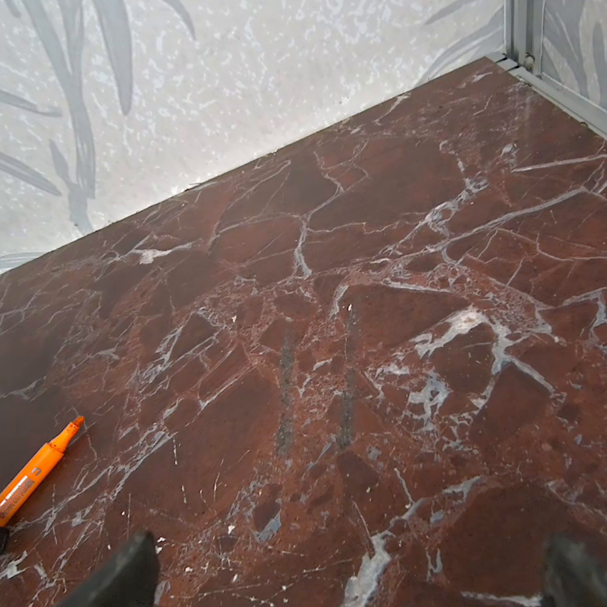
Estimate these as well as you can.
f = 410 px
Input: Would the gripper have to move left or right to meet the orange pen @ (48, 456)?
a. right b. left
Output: b.
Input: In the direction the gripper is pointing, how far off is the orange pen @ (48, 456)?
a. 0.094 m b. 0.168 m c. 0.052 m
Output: b.
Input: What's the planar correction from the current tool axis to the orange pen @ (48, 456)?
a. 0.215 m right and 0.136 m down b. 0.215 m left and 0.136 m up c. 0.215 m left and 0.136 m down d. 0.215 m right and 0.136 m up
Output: c.
